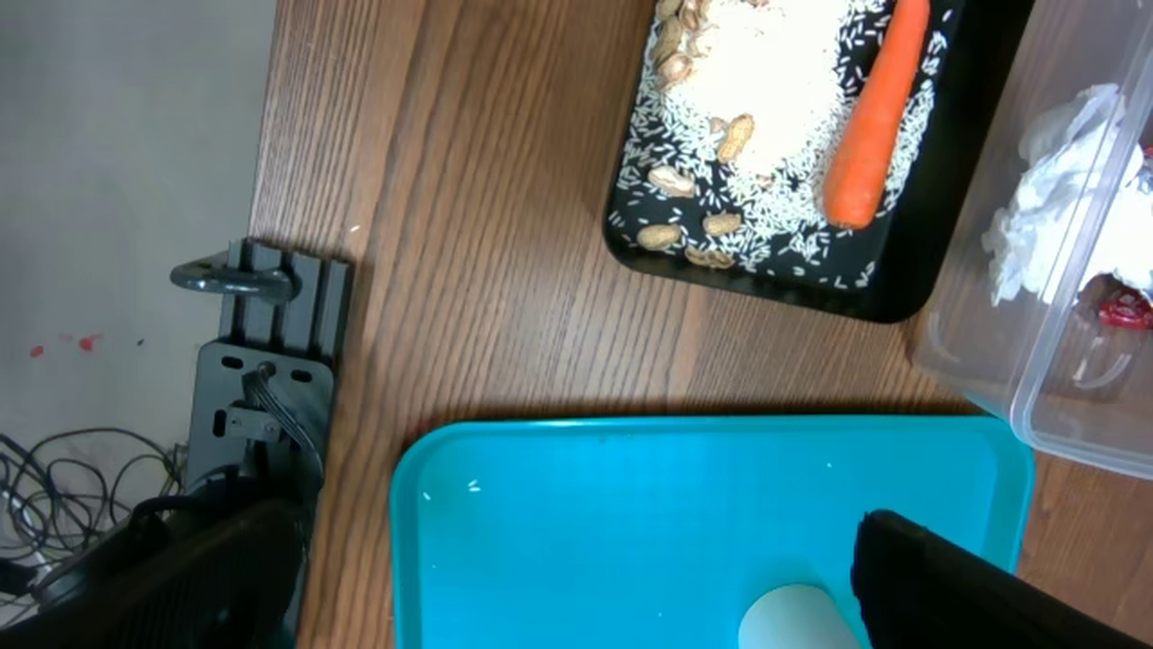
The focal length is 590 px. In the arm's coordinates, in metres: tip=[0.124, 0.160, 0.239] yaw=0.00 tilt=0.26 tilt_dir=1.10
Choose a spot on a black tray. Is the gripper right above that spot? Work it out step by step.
Black tray: pixel (907, 237)
Spot straight below the gripper: (525, 287)
Offset right in the picture ≈ 0.220 m
Offset up in the picture ≈ 0.032 m
Picture right, in the arm's axes = (cos(yaw), sin(yaw)) = (cos(0.00), sin(0.00)) = (1.000, 0.000)
Picture up, in the arm's axes = (-sin(yaw), cos(yaw)) = (0.000, 1.000)
Move = offset right × picture right + offset up × picture up = 0.220 × (1.000, 0.000) + 0.032 × (0.000, 1.000) = (0.220, 0.032) m
Goal = tip + move = (0.124, 0.160) + (0.220, 0.032) = (0.344, 0.192) m
Distance to move = √(0.220² + 0.032²) = 0.222 m
Lined up (within 0.02 m)? 0.222 ≥ 0.02, so no
